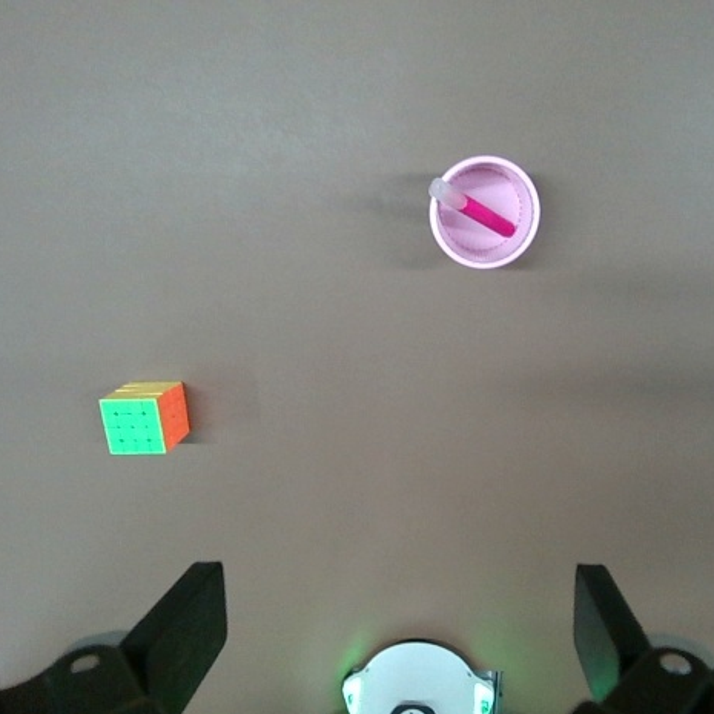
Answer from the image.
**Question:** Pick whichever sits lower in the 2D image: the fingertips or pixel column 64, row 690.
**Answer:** pixel column 64, row 690

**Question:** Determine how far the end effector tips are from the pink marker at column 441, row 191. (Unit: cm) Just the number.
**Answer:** 38.2

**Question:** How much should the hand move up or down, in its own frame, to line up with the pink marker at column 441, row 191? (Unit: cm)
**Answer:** 18.3 up

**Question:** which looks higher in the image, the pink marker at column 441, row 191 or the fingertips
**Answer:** the pink marker at column 441, row 191

